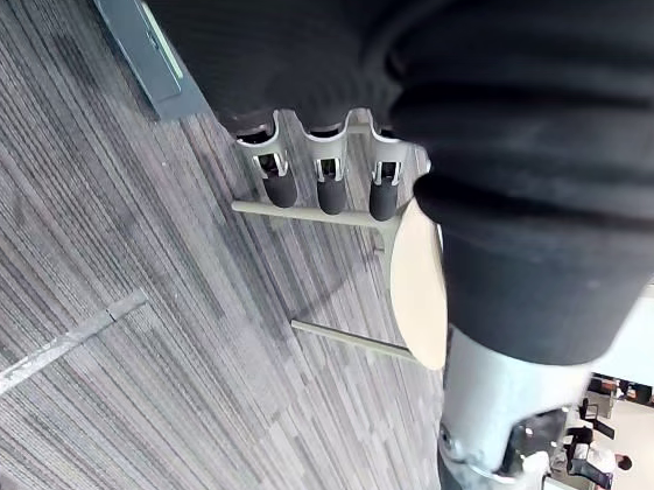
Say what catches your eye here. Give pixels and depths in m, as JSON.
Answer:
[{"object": "chair seat", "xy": [419, 278], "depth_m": 0.596}]

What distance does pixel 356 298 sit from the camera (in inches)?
44.70

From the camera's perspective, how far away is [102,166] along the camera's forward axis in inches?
23.95

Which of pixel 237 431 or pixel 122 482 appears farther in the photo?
pixel 237 431

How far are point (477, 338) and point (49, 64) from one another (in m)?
0.704

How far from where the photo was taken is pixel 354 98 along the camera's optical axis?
7.2 centimetres

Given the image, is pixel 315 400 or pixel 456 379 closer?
pixel 456 379

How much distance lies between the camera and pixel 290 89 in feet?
0.241

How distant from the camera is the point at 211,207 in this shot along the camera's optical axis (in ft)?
2.480

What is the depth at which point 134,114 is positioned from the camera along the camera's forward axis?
637 millimetres

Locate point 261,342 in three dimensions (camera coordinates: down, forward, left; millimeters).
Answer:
(244, 885, 162)

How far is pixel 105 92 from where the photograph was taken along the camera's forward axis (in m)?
0.602

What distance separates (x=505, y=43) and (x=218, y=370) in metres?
0.867

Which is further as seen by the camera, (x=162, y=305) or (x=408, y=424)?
(x=408, y=424)

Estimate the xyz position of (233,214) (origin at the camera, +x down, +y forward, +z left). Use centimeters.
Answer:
(-6.7, 79.5, 20.3)

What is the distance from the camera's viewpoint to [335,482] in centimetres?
116.0

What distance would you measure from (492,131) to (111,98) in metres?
0.709

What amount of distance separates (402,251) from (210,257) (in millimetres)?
424
